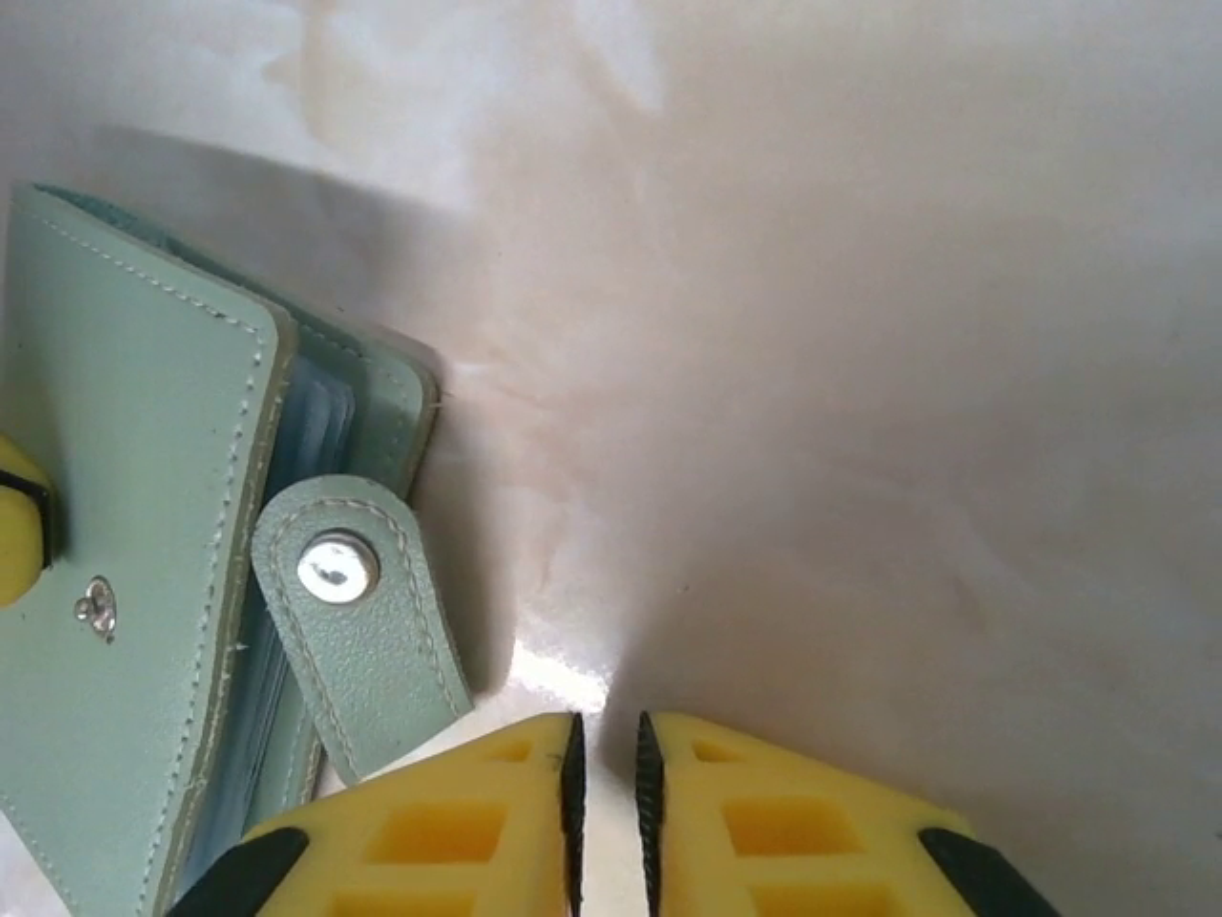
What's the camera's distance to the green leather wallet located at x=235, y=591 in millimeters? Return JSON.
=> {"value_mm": 95}
